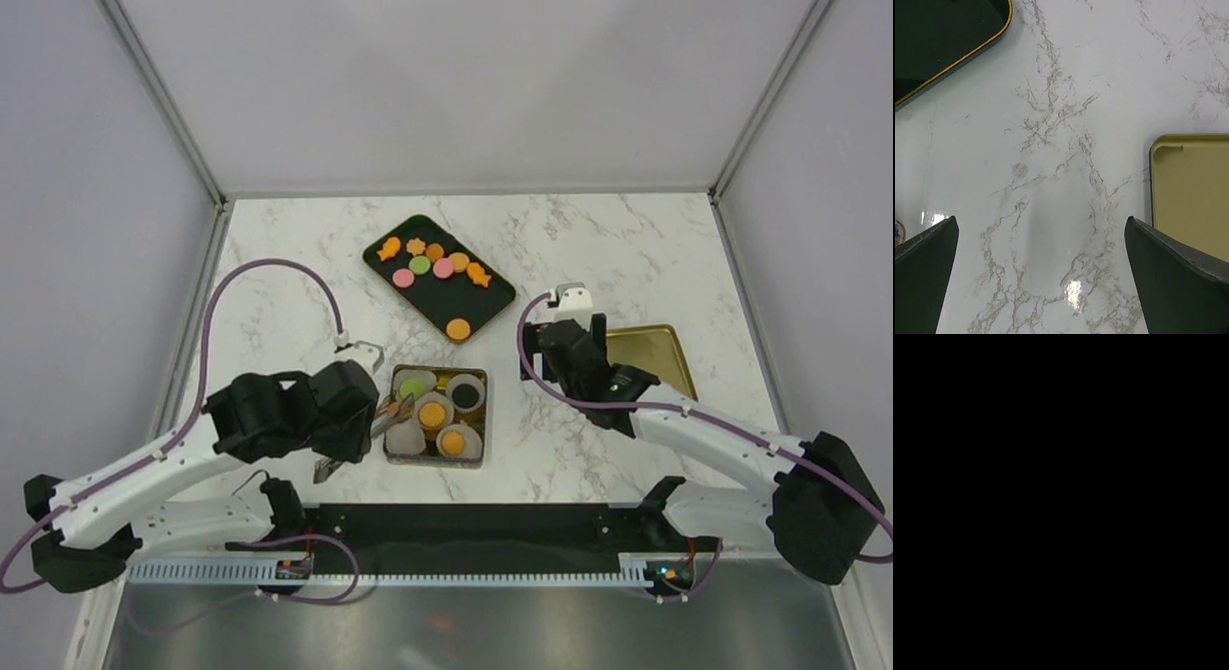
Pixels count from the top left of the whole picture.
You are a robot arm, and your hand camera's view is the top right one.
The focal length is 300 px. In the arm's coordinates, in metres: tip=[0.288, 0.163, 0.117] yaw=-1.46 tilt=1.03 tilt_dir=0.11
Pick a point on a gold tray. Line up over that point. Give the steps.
Gold tray: at (1222, 200)
Going straight down, the gripper lands at: (1040, 230)
Gap right in the picture ≈ 0.156 m
Gap up in the picture ≈ 0.023 m
Picture right, in the arm's axes = (cos(yaw), sin(yaw)) = (cos(-1.46), sin(-1.46)) = (0.111, -0.994)
Picture up, in the arm's axes = (-sin(yaw), cos(yaw)) = (0.994, 0.111)
Move = gap right * picture right + gap up * picture up = 0.156 * (0.111, -0.994) + 0.023 * (0.994, 0.111) = (0.040, -0.153) m
Target = tip + move = (0.288, 0.163) + (0.040, -0.153) = (0.328, 0.010) m
Length of the move = sqrt(0.040^2 + (-0.153)^2) = 0.158 m
Lined up before the move (within 0.02 m)? 0.158 >= 0.02, so no
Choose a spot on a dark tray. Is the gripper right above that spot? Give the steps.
Dark tray: at (915, 32)
Going straight down, the gripper lands at: (1040, 230)
Gap right in the picture ≈ -0.113 m
Gap up in the picture ≈ 0.180 m
Picture right, in the arm's axes = (cos(yaw), sin(yaw)) = (cos(-1.46), sin(-1.46)) = (0.111, -0.994)
Picture up, in the arm's axes = (-sin(yaw), cos(yaw)) = (0.994, 0.111)
Move = gap right * picture right + gap up * picture up = -0.113 * (0.111, -0.994) + 0.180 * (0.994, 0.111) = (0.166, 0.132) m
Target = tip + move = (0.288, 0.163) + (0.166, 0.132) = (0.454, 0.295) m
Length of the move = sqrt(0.166^2 + 0.132^2) = 0.212 m
Lined up (within 0.02 m)? 0.212 >= 0.02, so no
